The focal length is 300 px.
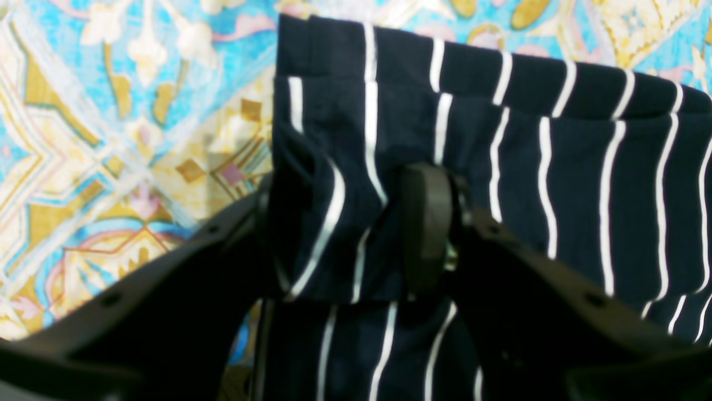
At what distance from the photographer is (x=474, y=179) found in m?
0.114

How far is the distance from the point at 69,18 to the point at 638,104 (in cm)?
21.2

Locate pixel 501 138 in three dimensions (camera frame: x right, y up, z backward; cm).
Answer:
(5.2, 2.4, -11.3)

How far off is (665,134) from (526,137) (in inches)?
2.41

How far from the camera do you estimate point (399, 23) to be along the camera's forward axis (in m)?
0.109

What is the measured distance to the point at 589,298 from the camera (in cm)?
6.1

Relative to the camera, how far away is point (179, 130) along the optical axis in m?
0.113

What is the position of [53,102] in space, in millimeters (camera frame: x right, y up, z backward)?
(-111, 36, -107)

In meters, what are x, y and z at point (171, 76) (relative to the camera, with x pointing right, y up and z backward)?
(-0.069, 0.046, -0.109)

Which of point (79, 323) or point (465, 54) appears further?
point (465, 54)

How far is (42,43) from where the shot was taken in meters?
0.102

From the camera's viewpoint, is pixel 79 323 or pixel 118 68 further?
pixel 118 68

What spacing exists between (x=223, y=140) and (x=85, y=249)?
7.3 cm

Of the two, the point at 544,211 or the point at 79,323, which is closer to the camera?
the point at 79,323

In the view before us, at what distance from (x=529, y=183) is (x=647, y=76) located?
0.072m

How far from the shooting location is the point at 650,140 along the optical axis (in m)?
0.121

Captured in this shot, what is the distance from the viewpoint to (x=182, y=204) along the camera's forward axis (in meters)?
0.121

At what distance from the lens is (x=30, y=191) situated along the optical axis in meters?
0.113

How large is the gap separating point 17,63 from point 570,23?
0.205 meters

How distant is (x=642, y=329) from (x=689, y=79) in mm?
146

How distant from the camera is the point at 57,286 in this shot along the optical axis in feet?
0.405
